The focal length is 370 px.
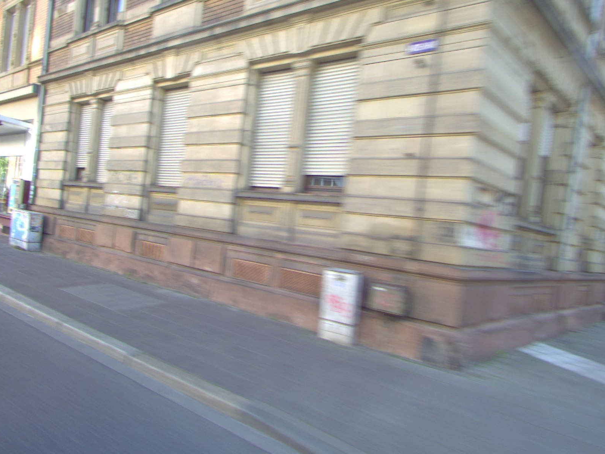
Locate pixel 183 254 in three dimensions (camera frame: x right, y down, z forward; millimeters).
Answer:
(-2272, 506, 7080)

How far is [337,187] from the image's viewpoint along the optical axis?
6.13 metres

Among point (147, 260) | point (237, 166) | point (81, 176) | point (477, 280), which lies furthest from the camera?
point (81, 176)

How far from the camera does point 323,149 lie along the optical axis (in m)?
6.01

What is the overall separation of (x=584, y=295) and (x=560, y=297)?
2094 mm

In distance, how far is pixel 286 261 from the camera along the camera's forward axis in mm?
5835

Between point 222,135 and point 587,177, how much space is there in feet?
27.6

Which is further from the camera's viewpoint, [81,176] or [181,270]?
[81,176]

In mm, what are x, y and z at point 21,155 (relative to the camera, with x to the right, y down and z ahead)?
(-8826, -2149, 11545)

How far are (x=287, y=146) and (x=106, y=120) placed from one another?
6.02 m

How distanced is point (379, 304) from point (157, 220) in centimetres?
531

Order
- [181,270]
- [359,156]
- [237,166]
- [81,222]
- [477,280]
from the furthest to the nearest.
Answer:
[81,222] → [181,270] → [237,166] → [359,156] → [477,280]

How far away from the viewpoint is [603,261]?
31.7ft

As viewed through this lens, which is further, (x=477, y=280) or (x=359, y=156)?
(x=359, y=156)

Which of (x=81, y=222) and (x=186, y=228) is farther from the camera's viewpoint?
(x=81, y=222)

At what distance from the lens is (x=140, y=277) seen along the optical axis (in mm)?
7625

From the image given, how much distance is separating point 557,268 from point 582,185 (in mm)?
1895

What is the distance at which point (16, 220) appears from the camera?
33.6 ft

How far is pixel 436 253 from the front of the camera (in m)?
4.66

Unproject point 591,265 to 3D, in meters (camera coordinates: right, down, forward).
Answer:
(6.66, 0.86, 8.75)

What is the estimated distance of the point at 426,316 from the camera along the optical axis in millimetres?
4594

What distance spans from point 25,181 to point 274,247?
388 inches

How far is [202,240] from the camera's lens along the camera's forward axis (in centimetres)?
683
